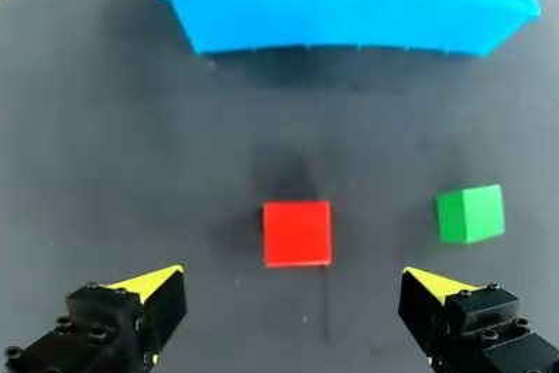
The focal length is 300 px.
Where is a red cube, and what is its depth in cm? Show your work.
Location: (297, 232)
Opposite edges: (263, 234), (332, 234)
Apparent span = 332 - 263 = 69 px
Actual span ~ 3.2 cm
Distance = focal length * actual span / apparent span = 300 * 3.2 / 69 = 13.9 cm
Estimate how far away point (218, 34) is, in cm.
16.2
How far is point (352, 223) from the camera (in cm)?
16.4
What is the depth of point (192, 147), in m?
0.167
